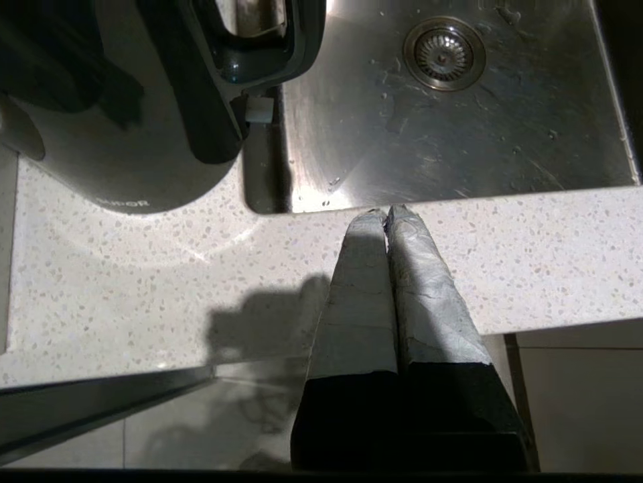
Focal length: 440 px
Input: distance from the surface at x=550, y=49 to the surface at x=252, y=192 in cm? Number only.
Output: 51.8
Input: Can you estimate how far the surface at x=510, y=262 is from the surface at x=226, y=57 in cm? Number only.
Output: 22.9
Input: What's the extra depth of the surface at x=550, y=49 beyond the surface at x=77, y=312 in cm? Number only.
Output: 30.0
